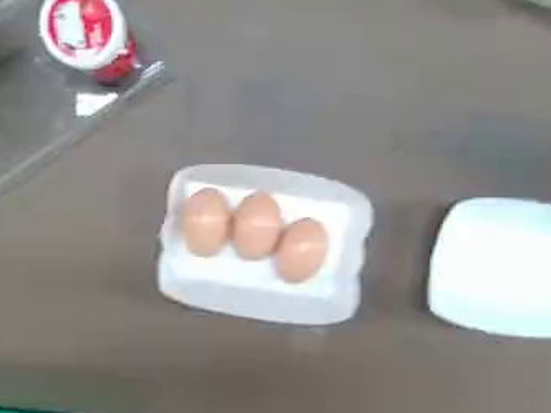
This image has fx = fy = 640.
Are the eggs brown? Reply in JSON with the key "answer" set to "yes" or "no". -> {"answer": "yes"}
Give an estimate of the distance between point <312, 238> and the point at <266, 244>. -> About 0.040 m
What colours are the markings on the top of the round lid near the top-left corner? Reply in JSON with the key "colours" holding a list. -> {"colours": ["red", "white"]}
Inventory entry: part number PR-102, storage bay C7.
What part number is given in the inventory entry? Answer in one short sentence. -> The part number is PR-102.
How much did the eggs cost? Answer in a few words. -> Can't tell from the photo.
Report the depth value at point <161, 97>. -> About 0.557 m
